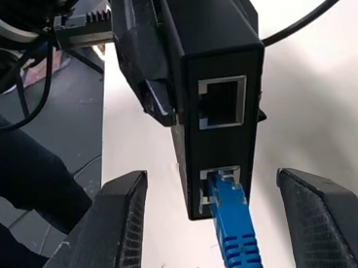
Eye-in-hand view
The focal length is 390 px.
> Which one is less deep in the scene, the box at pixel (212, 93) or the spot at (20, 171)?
The box at pixel (212, 93)
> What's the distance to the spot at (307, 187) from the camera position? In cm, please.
About 8.6 cm
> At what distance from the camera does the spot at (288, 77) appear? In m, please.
About 0.297 m
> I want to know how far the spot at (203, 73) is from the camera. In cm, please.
About 9.7 cm
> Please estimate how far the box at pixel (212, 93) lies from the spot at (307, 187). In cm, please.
About 3.4 cm
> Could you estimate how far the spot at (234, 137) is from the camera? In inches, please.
About 4.3 in
